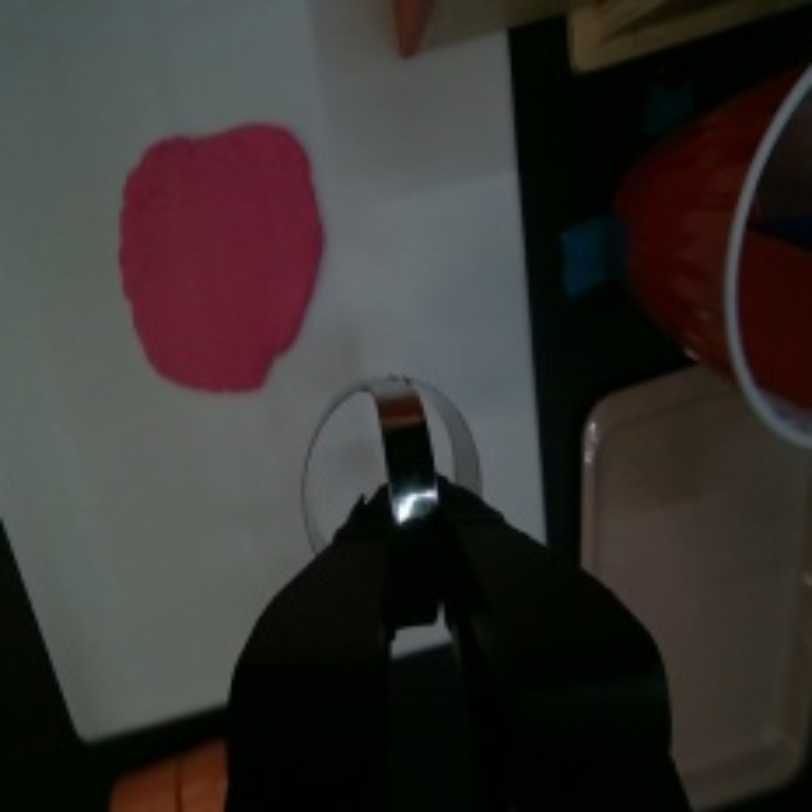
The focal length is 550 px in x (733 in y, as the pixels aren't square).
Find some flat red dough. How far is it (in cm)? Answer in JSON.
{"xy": [218, 253], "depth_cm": 25.5}
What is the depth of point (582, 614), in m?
0.08
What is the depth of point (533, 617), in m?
0.08
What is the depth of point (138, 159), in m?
0.24
